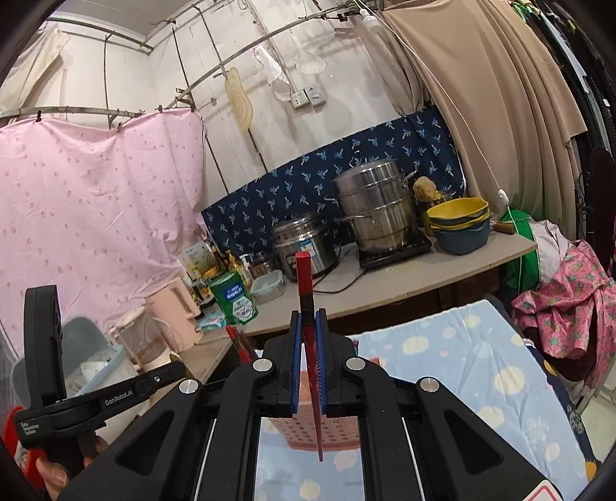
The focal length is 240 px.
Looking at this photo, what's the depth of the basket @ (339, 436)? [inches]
About 11.2 in from the camera.
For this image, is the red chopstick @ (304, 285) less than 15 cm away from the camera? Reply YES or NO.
YES.
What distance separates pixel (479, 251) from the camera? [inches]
It's roughly 25.7 in from the lens.
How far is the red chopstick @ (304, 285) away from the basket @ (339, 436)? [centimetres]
Around 30.9 cm, point to point.
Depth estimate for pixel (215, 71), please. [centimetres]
It's roughly 101.9 cm from the lens.
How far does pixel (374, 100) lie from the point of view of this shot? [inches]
The camera is 41.6 in from pixel (374, 100).
